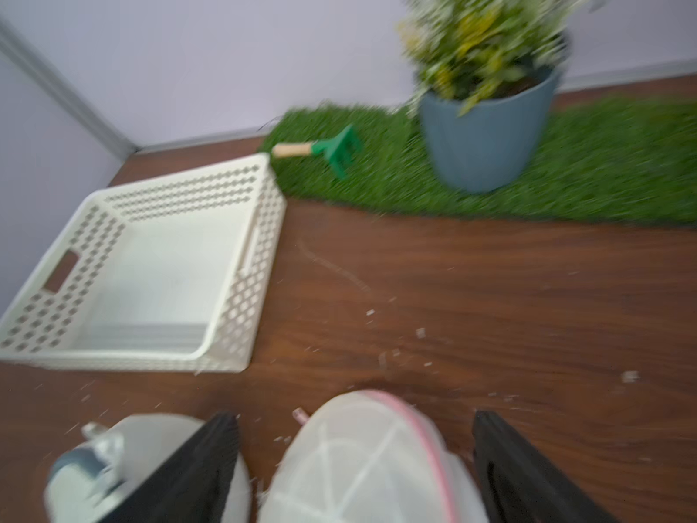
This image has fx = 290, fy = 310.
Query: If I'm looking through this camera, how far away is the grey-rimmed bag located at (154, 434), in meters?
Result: 0.218 m.
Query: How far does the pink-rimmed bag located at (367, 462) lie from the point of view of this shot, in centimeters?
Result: It's 21.4 cm away.
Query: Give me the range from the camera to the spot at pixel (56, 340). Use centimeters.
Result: It's roughly 40.5 cm from the lens.
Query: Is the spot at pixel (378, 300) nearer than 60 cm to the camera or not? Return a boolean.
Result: True
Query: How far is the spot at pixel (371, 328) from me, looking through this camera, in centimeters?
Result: 32.5 cm or so.
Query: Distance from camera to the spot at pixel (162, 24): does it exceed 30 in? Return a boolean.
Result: False
